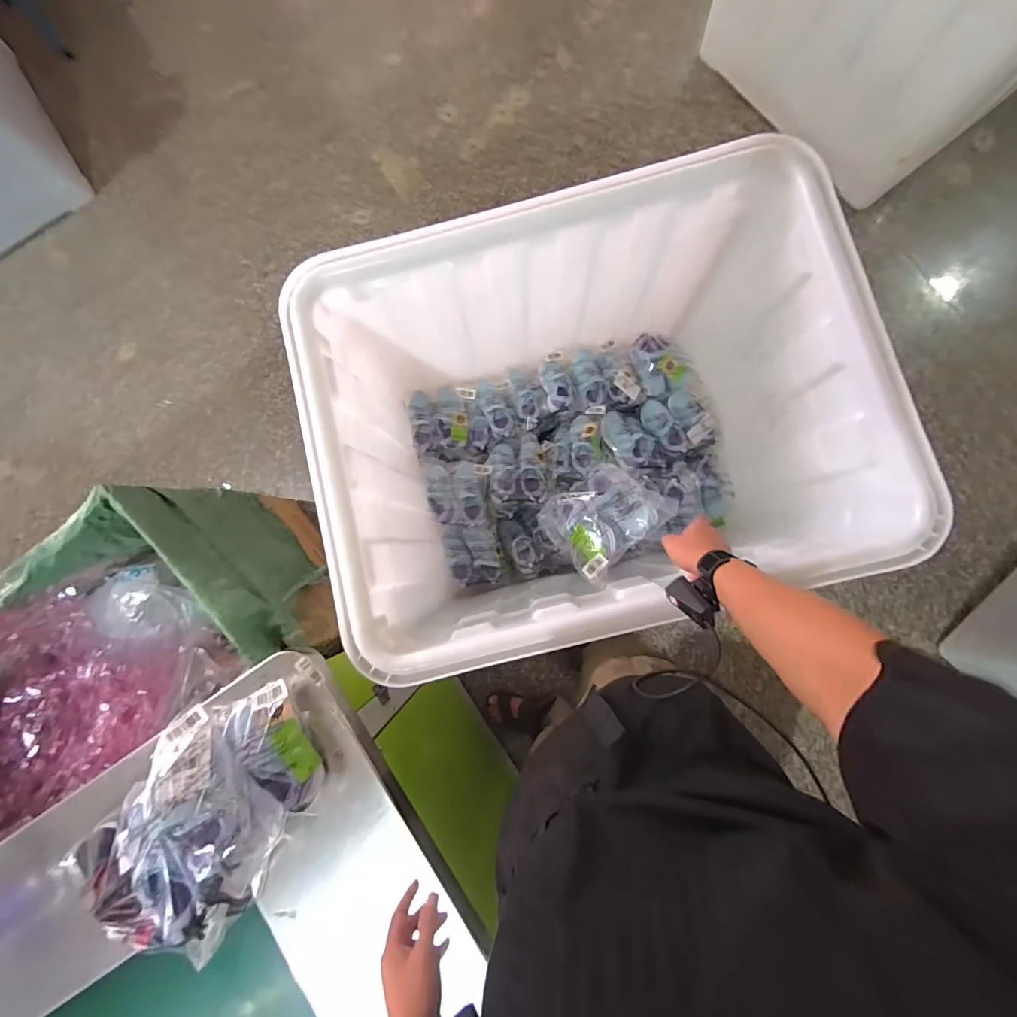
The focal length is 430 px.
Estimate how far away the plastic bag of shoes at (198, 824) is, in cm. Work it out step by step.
Opposite edges: (289, 690), (110, 938)
True size ≈ 39.5 cm
Size in the image = sqrt((289 - 110)^2 + (938 - 690)^2) = 306 px
Depth = focal length * true size / size in the image = 430 * 39.5 / 306 = 55.5 cm
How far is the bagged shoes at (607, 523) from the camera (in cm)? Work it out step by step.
Opposite edges: (559, 552), (646, 483)
True size ≈ 22.2 cm
Size in the image = sqrt((646 - 559)^2 + (552 - 483)^2) = 111 px
Depth = focal length * true size / size in the image = 430 * 22.2 / 111 = 86.0 cm
